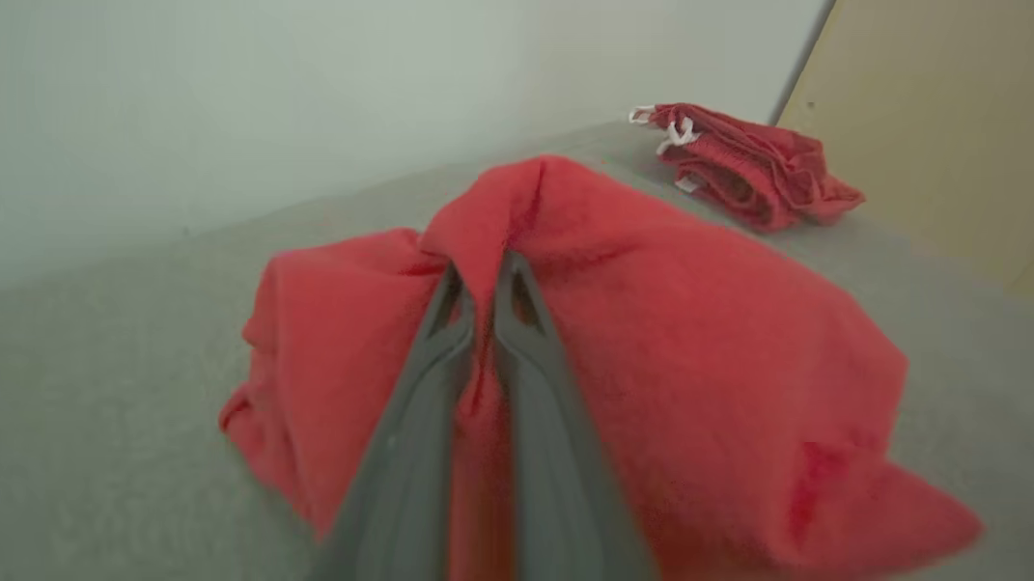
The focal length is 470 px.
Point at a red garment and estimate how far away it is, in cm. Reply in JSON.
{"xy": [754, 162], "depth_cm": 35.4}
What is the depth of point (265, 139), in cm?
43.6
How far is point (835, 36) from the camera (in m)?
1.02
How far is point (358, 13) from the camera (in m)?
0.43
